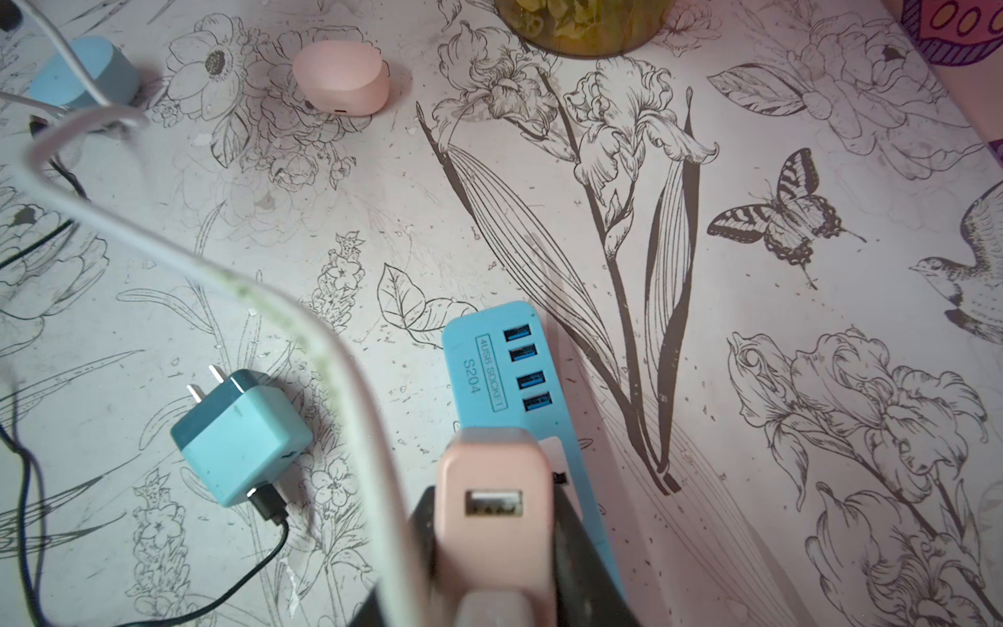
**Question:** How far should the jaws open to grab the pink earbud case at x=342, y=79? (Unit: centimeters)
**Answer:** That'd be about 6.1 cm.

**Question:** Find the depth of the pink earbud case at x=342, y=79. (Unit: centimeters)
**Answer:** Approximately 22.7 cm.

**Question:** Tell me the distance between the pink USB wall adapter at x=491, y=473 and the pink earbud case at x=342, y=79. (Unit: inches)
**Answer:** About 9.7 in.

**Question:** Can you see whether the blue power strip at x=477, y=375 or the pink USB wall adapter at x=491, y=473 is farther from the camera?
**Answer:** The blue power strip is more distant.

